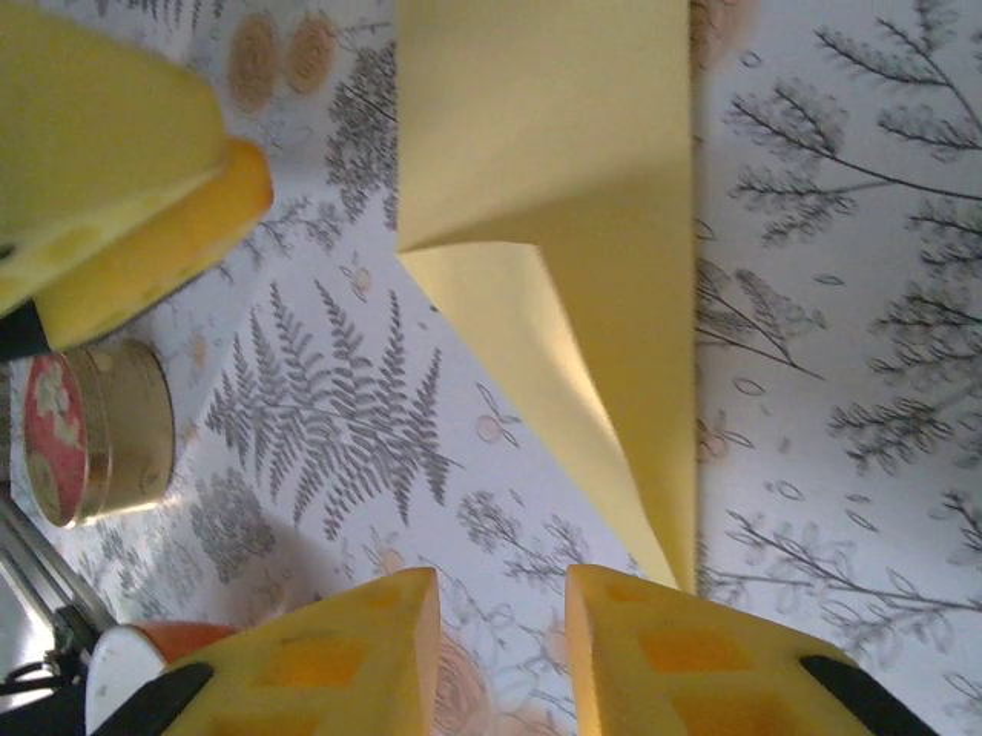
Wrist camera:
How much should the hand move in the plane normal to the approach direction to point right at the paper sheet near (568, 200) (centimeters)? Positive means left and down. -1.9, -4.5
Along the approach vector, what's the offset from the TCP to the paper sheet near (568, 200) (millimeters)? 92
